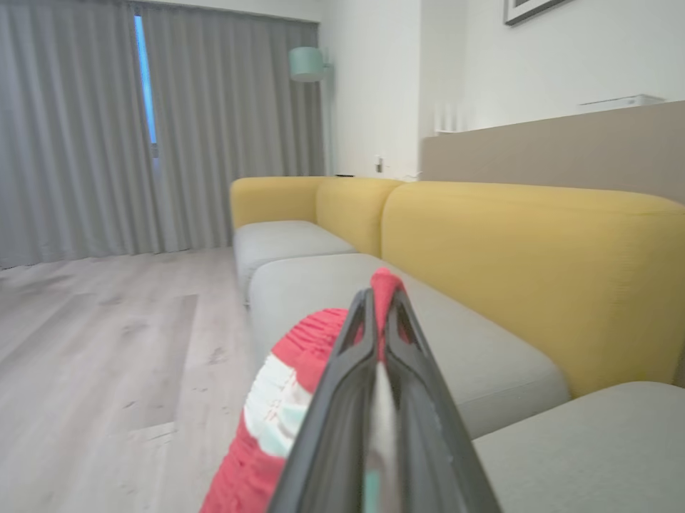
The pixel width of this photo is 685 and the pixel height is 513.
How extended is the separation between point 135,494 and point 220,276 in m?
1.752

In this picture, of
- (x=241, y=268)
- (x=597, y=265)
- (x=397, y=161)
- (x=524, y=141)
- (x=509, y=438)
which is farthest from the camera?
(x=397, y=161)

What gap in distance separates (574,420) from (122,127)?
357.6 centimetres

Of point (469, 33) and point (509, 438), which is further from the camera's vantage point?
point (469, 33)

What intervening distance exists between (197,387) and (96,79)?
2872 mm

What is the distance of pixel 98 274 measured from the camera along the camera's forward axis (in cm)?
262.0

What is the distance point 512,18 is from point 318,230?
1457 mm

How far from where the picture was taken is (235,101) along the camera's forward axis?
3.239 metres

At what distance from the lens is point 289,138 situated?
343.3cm

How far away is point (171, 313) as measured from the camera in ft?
6.189

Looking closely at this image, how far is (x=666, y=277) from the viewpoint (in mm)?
619

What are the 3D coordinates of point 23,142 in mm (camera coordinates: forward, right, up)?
(2844, -2433, 869)

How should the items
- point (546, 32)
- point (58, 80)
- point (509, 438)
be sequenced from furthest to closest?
point (58, 80) → point (546, 32) → point (509, 438)

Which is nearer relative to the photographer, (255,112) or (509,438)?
(509,438)

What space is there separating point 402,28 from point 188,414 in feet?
6.684

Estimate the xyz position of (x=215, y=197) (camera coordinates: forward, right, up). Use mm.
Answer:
(3341, -1151, 540)

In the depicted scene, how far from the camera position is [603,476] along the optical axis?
35.6cm

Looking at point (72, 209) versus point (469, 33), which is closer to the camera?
point (469, 33)

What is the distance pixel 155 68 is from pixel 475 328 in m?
3.340

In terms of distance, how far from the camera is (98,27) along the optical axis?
9.345ft

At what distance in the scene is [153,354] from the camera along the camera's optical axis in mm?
1473

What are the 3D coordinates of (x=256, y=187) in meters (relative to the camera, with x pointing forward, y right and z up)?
(2.650, -0.618, 0.505)

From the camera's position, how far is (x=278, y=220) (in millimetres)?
2698
